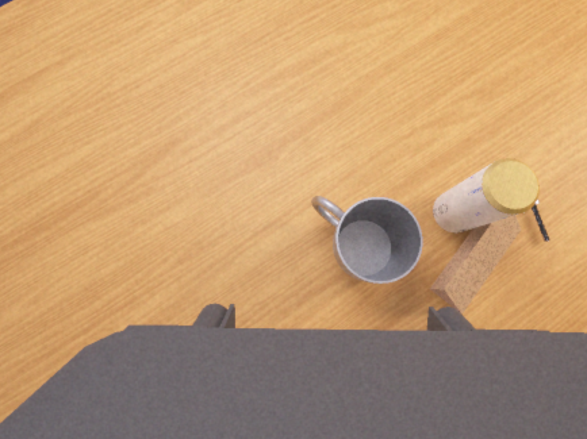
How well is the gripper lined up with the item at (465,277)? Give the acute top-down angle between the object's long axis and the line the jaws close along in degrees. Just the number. 52
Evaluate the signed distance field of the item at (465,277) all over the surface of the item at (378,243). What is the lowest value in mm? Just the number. 52
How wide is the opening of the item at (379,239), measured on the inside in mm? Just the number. 82
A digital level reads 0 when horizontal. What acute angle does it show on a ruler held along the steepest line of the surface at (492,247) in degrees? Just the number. 43
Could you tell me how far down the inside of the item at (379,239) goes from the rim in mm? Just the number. 89
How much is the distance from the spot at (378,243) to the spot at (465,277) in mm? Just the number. 106
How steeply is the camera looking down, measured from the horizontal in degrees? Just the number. 80
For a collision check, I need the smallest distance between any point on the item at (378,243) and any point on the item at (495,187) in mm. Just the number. 53
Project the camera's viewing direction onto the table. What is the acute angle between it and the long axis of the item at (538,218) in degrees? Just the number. 11
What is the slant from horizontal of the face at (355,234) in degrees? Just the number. 0
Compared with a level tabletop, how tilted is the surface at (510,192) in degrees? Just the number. 0
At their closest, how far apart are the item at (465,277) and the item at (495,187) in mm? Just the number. 6
